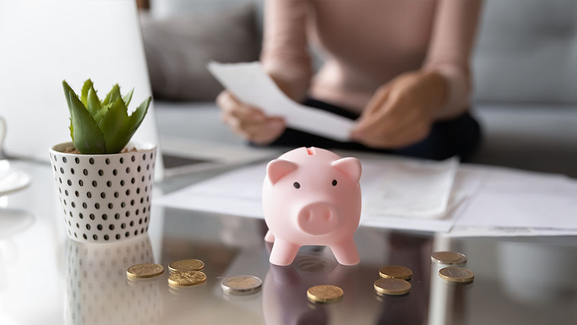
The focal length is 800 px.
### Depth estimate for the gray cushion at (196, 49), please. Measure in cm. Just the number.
183.0

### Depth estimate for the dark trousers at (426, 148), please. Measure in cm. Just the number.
132.3

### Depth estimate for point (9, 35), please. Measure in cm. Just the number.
93.1

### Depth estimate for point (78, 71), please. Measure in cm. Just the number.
91.0

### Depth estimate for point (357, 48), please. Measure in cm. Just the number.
145.0

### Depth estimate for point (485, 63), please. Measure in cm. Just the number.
169.6

